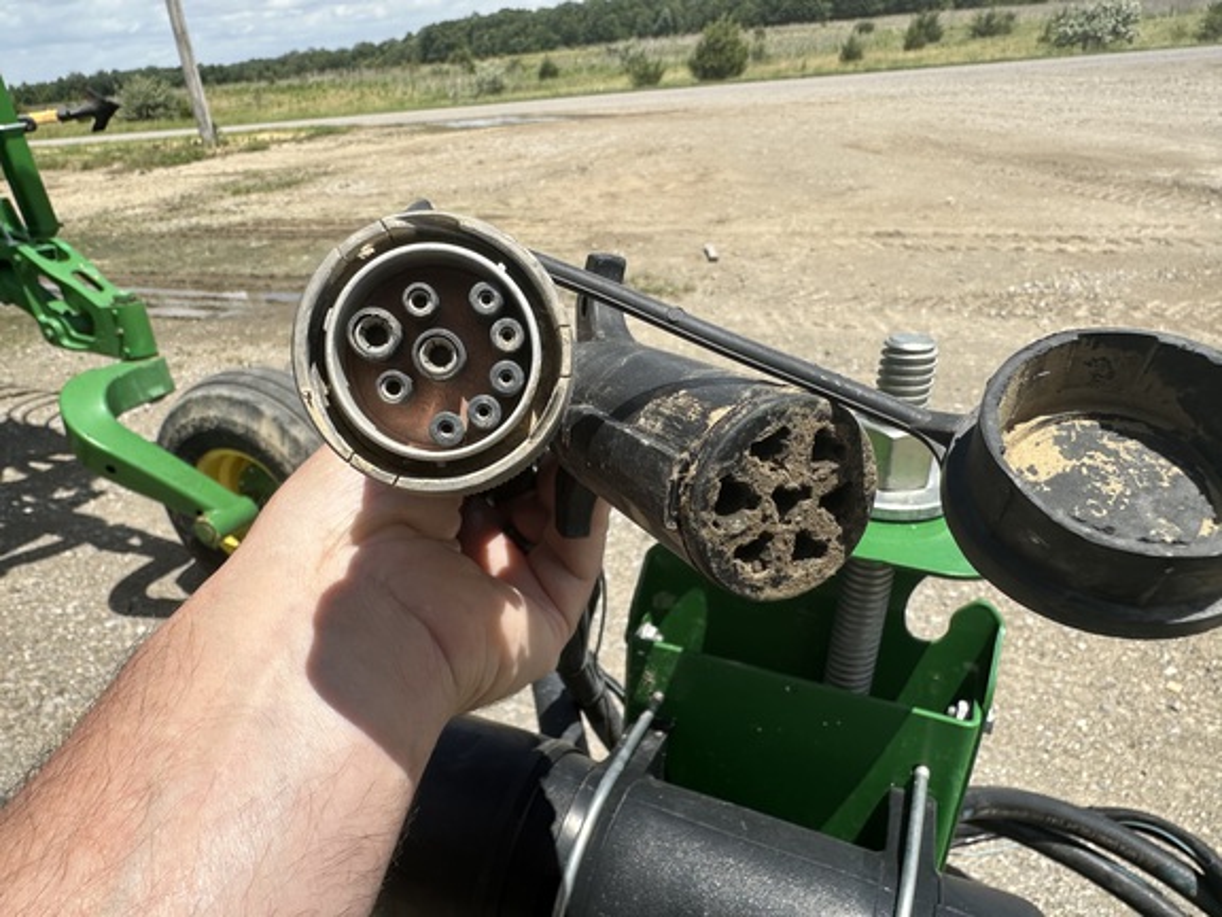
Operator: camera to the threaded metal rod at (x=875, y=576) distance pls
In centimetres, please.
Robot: 43.8cm
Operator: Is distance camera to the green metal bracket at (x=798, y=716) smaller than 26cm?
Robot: no
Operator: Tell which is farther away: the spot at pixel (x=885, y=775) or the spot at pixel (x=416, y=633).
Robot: the spot at pixel (x=885, y=775)
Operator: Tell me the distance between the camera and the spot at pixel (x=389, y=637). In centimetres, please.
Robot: 36.0cm
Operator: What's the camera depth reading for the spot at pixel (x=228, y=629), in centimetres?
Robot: 36.5cm
